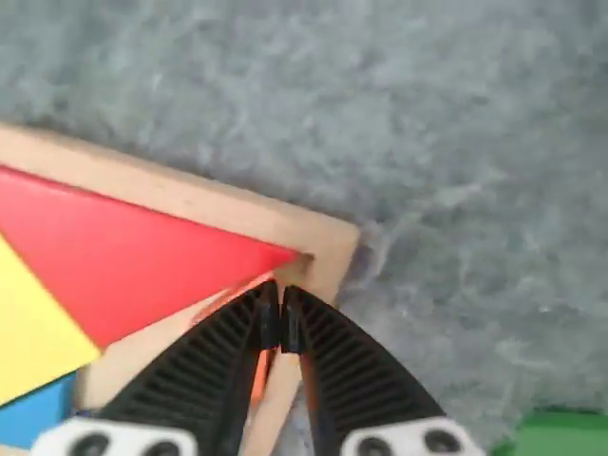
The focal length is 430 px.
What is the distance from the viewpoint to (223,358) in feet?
0.314

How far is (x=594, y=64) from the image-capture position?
11.4cm

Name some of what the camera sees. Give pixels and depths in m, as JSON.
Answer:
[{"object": "square wooden tray", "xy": [329, 249], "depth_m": 0.124}]

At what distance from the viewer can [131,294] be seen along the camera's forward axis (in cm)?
13.0

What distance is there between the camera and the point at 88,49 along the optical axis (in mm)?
122

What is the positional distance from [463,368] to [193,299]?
97 mm

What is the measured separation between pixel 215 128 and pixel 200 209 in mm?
24

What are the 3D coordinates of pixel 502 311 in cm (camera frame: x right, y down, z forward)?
(6.8, 2.9, 14.5)

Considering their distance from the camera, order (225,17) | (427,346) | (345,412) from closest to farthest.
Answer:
(345,412), (225,17), (427,346)

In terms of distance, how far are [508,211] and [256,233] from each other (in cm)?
7.7

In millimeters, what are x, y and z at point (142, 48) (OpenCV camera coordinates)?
(-44, -49, 121)

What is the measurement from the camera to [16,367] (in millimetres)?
140

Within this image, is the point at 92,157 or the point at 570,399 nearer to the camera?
the point at 92,157

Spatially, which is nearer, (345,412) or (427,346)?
(345,412)

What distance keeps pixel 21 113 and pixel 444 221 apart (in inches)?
5.14

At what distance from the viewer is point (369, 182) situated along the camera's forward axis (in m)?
0.128

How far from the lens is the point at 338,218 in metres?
0.133

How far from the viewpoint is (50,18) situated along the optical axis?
119 millimetres
